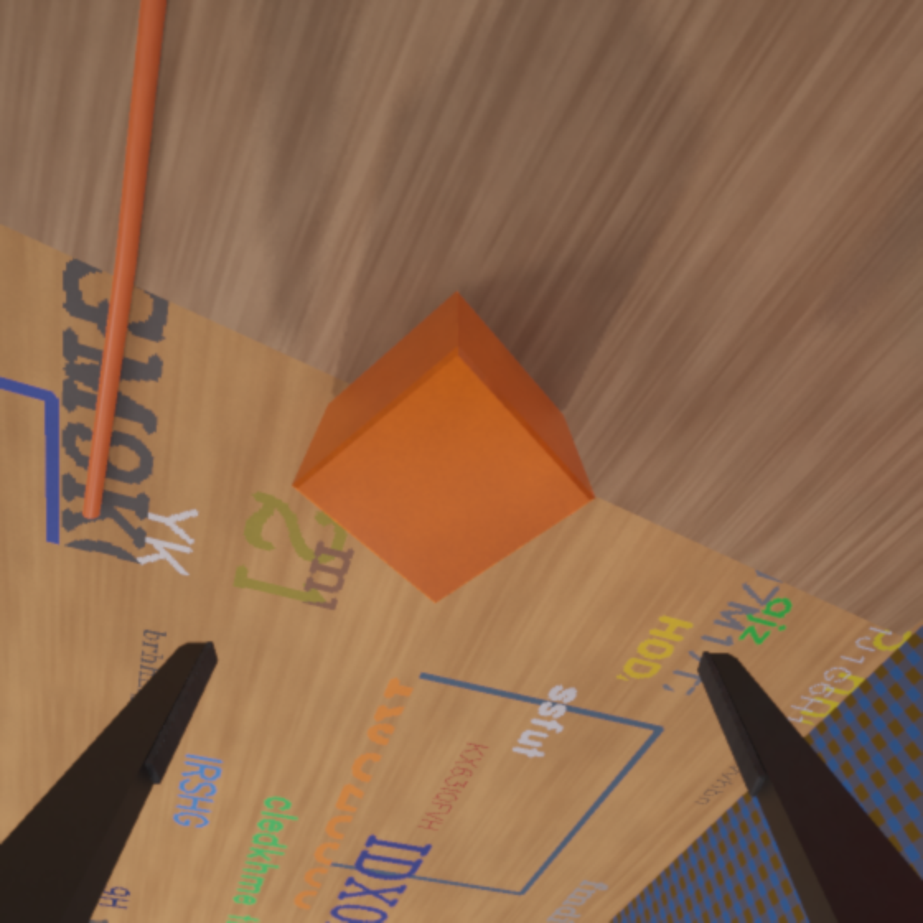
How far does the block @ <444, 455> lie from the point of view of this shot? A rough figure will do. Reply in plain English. From the viewpoint of this photo, the block @ <444, 455> is 0.09 m away.
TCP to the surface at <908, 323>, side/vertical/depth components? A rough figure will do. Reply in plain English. In gripper coordinates, the offset from the fingertips to the surface at <908, 323> is 0.09 m right, 0.05 m up and 0.04 m forward.
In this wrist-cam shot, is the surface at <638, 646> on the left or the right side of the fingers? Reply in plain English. To line up with the surface at <638, 646>, the gripper must shift right.
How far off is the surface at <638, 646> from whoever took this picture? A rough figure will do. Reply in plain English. The surface at <638, 646> lies at roughly 0.16 m from the camera.
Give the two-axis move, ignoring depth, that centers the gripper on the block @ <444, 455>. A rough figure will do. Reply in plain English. In the plane normal to the approach direction, the tool must move to align with the block @ <444, 455> by 0.00 m left and 0.04 m up.
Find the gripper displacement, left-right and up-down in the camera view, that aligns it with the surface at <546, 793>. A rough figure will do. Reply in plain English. Depth aside, aligning with the surface at <546, 793> needs a move of 0.03 m right and 0.11 m down.
